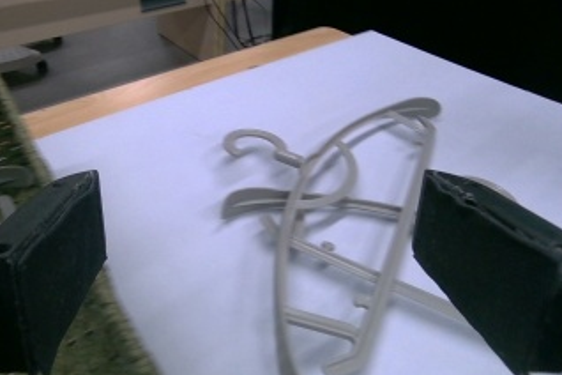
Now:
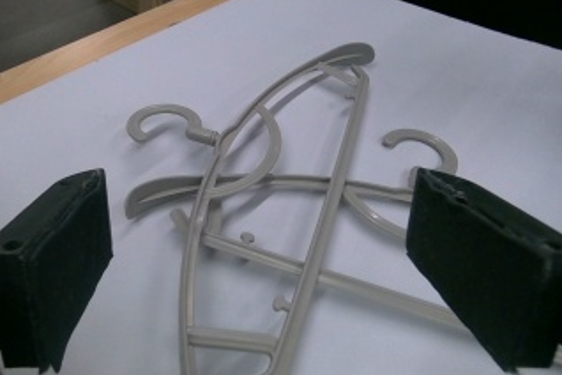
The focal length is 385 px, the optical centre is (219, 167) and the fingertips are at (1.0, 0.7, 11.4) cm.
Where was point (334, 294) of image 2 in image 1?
[405, 306]
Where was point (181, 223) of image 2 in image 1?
[270, 227]
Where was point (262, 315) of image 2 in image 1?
[342, 311]
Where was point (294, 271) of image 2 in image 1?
[370, 278]
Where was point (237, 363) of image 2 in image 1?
[320, 347]
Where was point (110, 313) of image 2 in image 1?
[206, 295]
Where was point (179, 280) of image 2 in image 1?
[272, 269]
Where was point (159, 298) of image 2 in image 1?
[249, 285]
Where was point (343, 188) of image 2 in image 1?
[413, 216]
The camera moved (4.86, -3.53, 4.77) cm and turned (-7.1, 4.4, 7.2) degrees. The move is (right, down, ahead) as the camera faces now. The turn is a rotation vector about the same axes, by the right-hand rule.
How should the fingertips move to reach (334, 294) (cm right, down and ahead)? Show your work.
In image 1: (405, 306)
Lens distortion: small
Corrected for the turn = (405, 306) rotated by (7.1, -4.4, -7.2) degrees = (376, 230)
Parallax in y = 230 - 294 = -64 px
Pixels from centre = 230 - 167 = 63 px
Depth = (focal length · move down - pixels from centre · move ahead) / parallax = (385 · (-3.53) - 63 · 4.77) / (-64) = (-1359.05 - 300.51) / (-64) = -1659.56 / (-64) = 25.9 cm
Right of the camera = (x - centre x) · depth / focal length = (334 - 219) · 25.9 / 385 = 7.7 cm
Down from the camera = (y - centre y) · depth / focal length = (294 - 167) · 25.9 / 385 = 8.5 cm
Offset = (right, down, depth) - fingertips = (7.7, 8.5, 25.9) - (1.0, 0.7, 11.4) = (6.7, 7.8, 14.5) cm
If I closed now, would that point be between the fingertips? no
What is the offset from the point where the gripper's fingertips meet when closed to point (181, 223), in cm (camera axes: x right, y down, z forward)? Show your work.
In image 1: (270, 227)
Lens distortion: small
Corrected for the turn = (270, 227) rotated by (7.1, -4.4, -7.2) degrees = (244, 174)
Parallax in x = 244 - 181 = 63 px
Pixels from centre = 244 - 219 = 25 px
Depth = (focal length · move right - pixels from centre · move ahead) / parallax = (385 · 4.86 - 25 · 4.77) / 63 = (1871.1 - 119.25) / 63 = 1751.85 / 63 = 27.8 cm
Right of the camera = (x - centre x) · depth / focal length = (181 - 219) · 27.8 / 385 = -2.7 cm
Down from the camera = (y - centre y) · depth / focal length = (223 - 167) · 27.8 / 385 = 4.0 cm
Offset = (right, down, depth) - fingertips = (-2.7, 4.0, 27.8) - (1.0, 0.7, 11.4) = (-3.7, 3.3, 16.4) cm
If I closed now, would that point be between the fingertips? no
